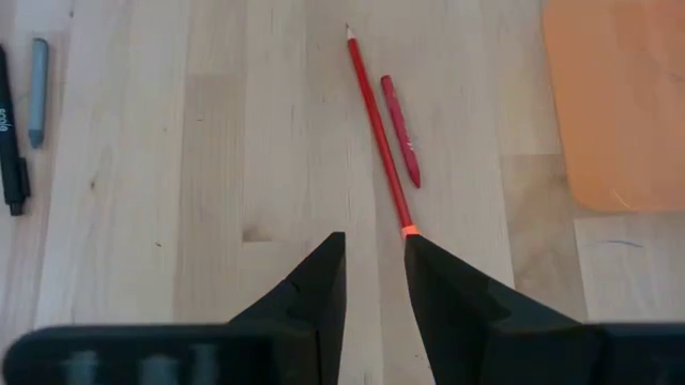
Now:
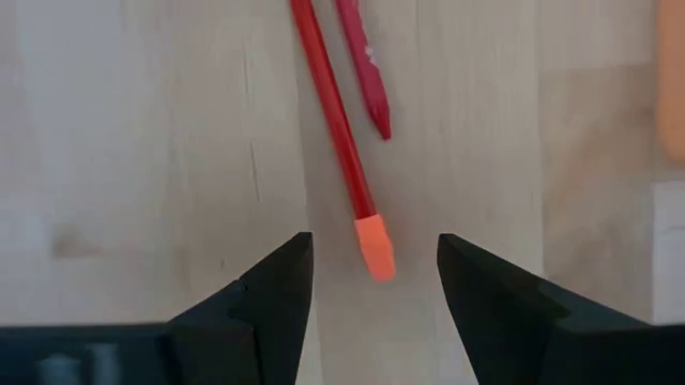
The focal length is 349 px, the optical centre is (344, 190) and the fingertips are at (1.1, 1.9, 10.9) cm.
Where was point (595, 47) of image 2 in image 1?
[527, 145]
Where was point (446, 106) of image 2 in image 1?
[450, 172]
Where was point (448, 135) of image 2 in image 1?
[451, 187]
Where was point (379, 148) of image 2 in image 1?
[415, 192]
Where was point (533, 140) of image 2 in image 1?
[498, 191]
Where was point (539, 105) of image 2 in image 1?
[500, 173]
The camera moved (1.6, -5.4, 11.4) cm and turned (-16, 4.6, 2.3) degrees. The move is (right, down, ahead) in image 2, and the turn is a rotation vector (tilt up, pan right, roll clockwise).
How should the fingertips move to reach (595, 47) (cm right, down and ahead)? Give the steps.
Same point in image 1: (527, 145)
Lens distortion: small
Corrected for the turn = (527, 145) rotated by (16, -4.6, -2.3) degrees = (502, 36)
Shift in x = 502 - 595 = -93 px
Pixels from centre = 502 - 344 = 158 px
Depth = (focal length * move right - pixels from centre * move ahead) / shift = (349 * 1.6 - 158 * 11.4) / (-93) = (558.4 - 1801.2) / (-93) = -1242.8 / (-93) = 13.4 cm
Right of the camera = (x - centre x) * depth / focal length = (595 - 344) * 13.4 / 349 = 9.6 cm
Down from the camera = (y - centre y) * depth / focal length = (47 - 190) * 13.4 / 349 = -5.5 cm
From the fingertips = (right, down, depth) - fingertips = (9.6, -5.5, 13.4) - (1.1, 1.9, 10.9) = (8.5, -7.4, 2.5) cm
Would closing now pinch that exact spot? no
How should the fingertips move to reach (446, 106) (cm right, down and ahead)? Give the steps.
Same point in image 1: (450, 172)
Lens distortion: small
Corrected for the turn = (450, 172) rotated by (16, -4.6, -2.3) degrees = (422, 68)
Shift in y = 68 - 106 = -38 px
Pixels from centre = 68 - 190 = -122 px
Depth = (focal length * move down - pixels from centre * move ahead) / shift = (349 * (-5.4) - (-122) * 11.4) / (-38) = (-1884.6 - (-1390.8)) / (-38) = -493.8 / (-38) = 13.0 cm
Right of the camera = (x - centre x) * depth / focal length = (446 - 344) * 13.0 / 349 = 3.8 cm
Down from the camera = (y - centre y) * depth / focal length = (106 - 190) * 13.0 / 349 = -3.1 cm
From the fingertips = (right, down, depth) - fingertips = (3.8, -3.1, 13.0) - (1.1, 1.9, 10.9) = (2.7, -5.0, 2.1) cm
Would closing now pinch that exact spot? no
